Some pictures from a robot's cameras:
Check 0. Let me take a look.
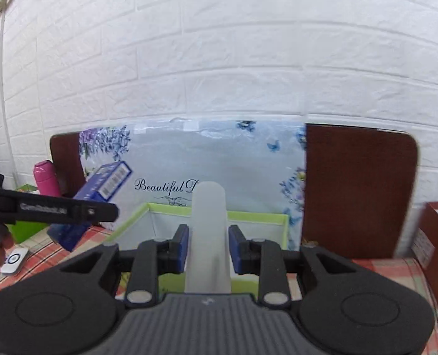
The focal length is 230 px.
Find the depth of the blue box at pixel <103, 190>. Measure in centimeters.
21.2 centimetres
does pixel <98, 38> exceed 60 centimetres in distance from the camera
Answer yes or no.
no
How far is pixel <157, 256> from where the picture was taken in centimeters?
8.2 centimetres
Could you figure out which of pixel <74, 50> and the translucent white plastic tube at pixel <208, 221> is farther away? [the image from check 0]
pixel <74, 50>
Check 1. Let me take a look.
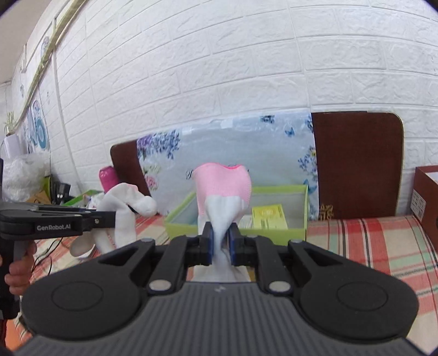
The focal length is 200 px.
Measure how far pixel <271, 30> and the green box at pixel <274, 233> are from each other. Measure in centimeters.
41.1 centimetres
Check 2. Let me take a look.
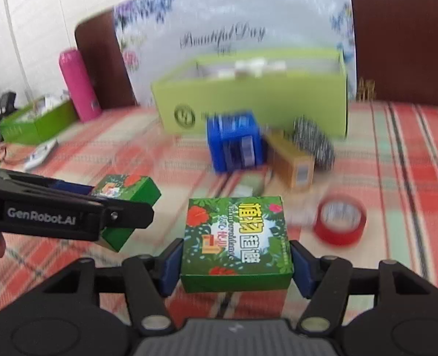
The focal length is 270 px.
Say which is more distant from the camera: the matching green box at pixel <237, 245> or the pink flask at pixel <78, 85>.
the pink flask
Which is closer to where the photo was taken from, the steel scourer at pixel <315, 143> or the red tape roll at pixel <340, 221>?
the red tape roll
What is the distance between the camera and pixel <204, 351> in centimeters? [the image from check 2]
4.7 centimetres
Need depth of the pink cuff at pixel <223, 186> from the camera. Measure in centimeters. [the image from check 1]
15.4 centimetres
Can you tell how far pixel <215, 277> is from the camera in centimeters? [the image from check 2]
11.6 centimetres
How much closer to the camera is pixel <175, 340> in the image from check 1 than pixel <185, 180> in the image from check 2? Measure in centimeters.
29.8 centimetres
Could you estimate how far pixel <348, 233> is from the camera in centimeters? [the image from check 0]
36.8 centimetres
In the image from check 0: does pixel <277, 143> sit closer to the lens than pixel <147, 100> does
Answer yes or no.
yes
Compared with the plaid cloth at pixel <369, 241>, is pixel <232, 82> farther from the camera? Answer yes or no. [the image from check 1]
yes
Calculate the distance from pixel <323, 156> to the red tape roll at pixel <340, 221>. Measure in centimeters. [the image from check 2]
9.1 centimetres
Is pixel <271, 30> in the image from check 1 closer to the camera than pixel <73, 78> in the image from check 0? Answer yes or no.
yes
